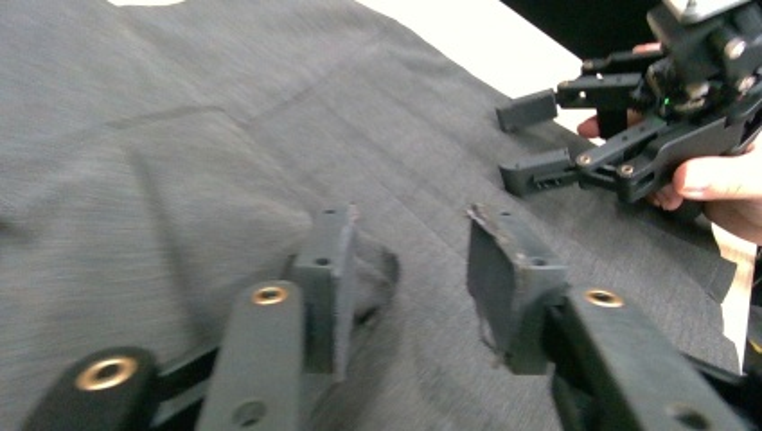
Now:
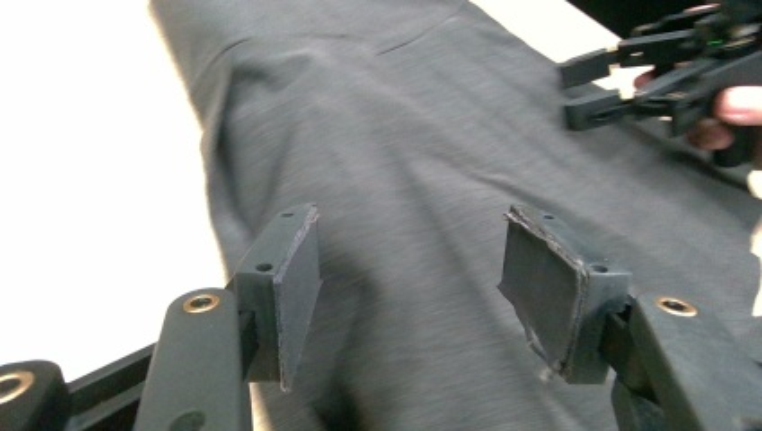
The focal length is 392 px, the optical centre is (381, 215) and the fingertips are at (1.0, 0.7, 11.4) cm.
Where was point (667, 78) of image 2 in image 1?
[616, 142]
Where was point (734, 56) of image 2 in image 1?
[685, 120]
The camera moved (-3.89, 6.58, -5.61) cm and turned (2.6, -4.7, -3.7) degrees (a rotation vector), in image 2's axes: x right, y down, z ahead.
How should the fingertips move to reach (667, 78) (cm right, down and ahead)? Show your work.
Same point in image 1: (616, 142)
Lens distortion: small
Without the rotation = (616, 142) rotated by (-2.6, 4.7, 3.7) degrees = (664, 174)
Parallax in y = 174 - 78 = 96 px
Pixels from centre = 174 - 215 = -41 px
Depth = (focal length * move down - pixels from centre * move ahead) / parallax = (392 * 6.58 - (-41) * (-5.61)) / 96 = (2579.36 - 230.01) / 96 = 2349.35 / 96 = 24.5 cm
Right of the camera ~ 18.1 cm
Down from the camera ~ -8.7 cm
Offset = (right, down, depth) - fingertips = (18.1, -8.7, 24.5) - (1.0, 0.7, 11.4) = (17.1, -9.4, 13.1) cm
Between the fingers? no
